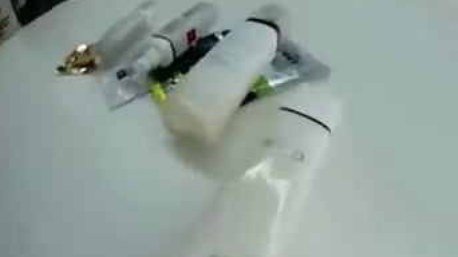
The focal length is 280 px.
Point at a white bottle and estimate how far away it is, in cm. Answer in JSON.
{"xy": [200, 109], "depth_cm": 17.6}
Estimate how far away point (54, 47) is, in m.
0.293
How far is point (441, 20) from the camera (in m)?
0.403
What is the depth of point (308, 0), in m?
0.369
